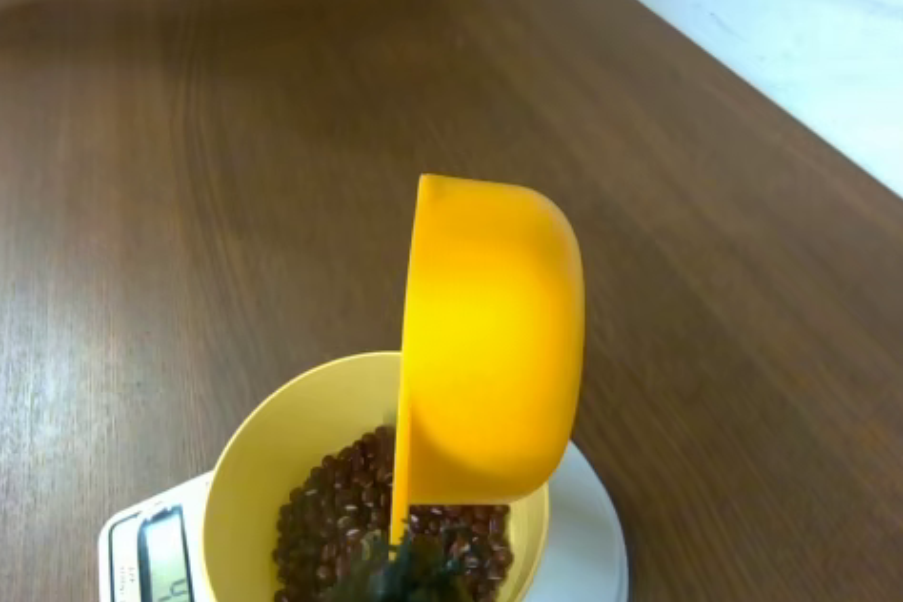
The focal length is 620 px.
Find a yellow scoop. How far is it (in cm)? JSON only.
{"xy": [494, 307], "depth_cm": 9.5}
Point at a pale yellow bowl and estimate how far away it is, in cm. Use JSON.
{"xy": [338, 402], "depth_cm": 25.6}
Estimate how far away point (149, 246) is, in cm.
43.5
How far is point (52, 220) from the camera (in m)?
0.470
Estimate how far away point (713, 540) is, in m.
0.265
